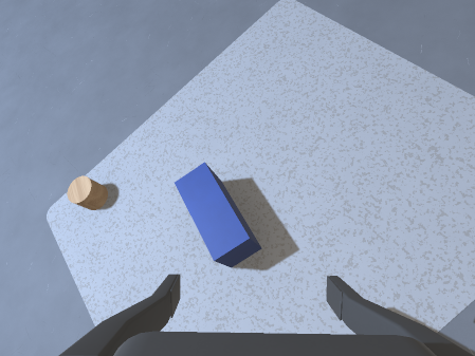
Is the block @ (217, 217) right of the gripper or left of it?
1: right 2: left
2

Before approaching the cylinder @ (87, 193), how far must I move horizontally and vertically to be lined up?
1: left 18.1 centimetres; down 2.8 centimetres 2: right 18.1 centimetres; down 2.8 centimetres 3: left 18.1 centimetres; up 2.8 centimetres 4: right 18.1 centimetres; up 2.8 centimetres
3

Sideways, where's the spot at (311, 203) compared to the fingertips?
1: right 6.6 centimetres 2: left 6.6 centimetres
1

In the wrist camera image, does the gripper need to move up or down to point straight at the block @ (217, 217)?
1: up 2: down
1

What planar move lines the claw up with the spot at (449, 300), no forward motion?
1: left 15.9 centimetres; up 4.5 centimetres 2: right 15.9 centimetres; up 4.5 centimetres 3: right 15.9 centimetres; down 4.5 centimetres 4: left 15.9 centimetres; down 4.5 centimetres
3

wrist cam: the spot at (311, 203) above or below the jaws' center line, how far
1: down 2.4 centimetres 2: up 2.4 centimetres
2

